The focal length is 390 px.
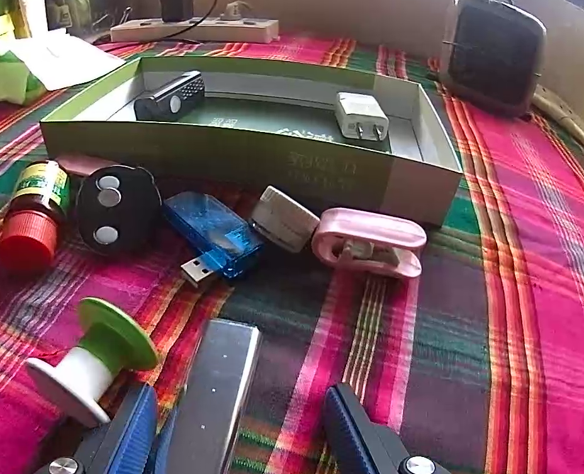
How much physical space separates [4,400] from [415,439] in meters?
0.15

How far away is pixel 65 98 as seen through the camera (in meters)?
0.33

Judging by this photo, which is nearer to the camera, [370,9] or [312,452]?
[312,452]

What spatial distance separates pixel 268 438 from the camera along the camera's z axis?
0.11 meters

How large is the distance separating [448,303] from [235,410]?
4.19 inches

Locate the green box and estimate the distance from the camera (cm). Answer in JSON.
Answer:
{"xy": [252, 151], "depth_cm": 19.3}

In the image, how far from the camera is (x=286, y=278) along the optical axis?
0.16m

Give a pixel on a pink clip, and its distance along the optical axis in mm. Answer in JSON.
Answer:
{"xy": [372, 239], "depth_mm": 157}

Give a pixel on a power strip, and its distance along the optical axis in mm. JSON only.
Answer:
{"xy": [196, 29], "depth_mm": 497}

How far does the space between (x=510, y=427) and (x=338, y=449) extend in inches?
3.01

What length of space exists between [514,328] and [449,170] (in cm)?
8.2

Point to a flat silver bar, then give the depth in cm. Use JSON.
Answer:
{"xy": [218, 407], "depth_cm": 10.8}

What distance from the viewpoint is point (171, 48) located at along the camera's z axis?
47.2cm

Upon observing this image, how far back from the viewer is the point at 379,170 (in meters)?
0.19

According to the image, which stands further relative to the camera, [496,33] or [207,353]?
[496,33]

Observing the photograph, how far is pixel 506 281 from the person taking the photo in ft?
0.59

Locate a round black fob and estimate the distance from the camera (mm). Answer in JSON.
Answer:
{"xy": [117, 209], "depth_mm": 164}

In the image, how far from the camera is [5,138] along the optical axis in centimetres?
26.1

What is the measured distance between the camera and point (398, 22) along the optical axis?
55.8 centimetres

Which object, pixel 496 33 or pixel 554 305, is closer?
pixel 554 305

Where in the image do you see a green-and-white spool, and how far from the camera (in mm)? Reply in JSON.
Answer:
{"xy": [95, 363], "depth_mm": 99}

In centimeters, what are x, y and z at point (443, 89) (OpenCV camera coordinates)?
(19.0, -18.6, 43.0)

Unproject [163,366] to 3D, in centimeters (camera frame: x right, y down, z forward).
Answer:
(-4.5, 4.5, 12.5)
